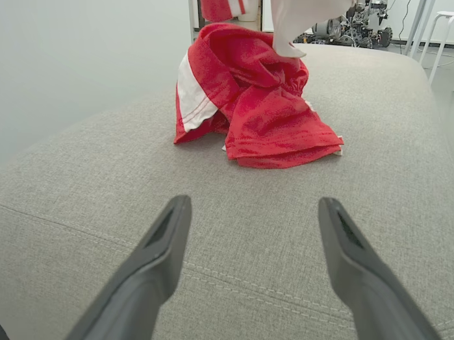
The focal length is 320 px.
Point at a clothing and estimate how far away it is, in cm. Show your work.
Position in the image: (241, 84)
Edge pixels: (177, 79), (318, 115)
Apparent span = sqrt((318 - 177)^2 + (115 - 79)^2) = 146 px
Real span: about 14.4 cm
Distance from the camera = focal length * real span / apparent span = 320 * 14.4 / 146 = 31.6 cm
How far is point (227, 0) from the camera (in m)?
0.288
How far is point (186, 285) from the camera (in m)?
0.237
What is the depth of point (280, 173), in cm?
30.0
